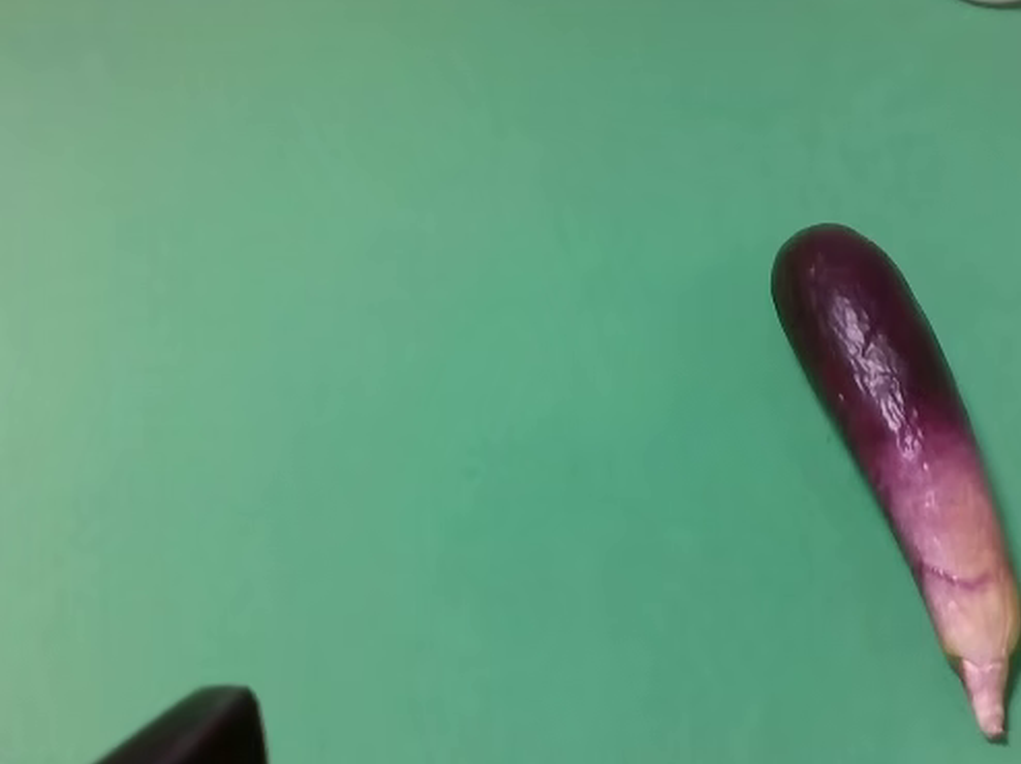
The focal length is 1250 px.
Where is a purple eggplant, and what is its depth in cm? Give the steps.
Position in the image: (856, 327)
Opposite edges: (809, 230), (1014, 647)
Span in pixels = √((1014 - 809)² + (647 - 230)²) = 465 px
Actual span ≈ 12.4 cm
Distance from the camera = focal length × actual span / span in pixels = 1250 × 12.4 / 465 = 33.3 cm
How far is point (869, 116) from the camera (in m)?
0.440
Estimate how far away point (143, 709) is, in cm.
31.8
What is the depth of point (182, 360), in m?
0.385
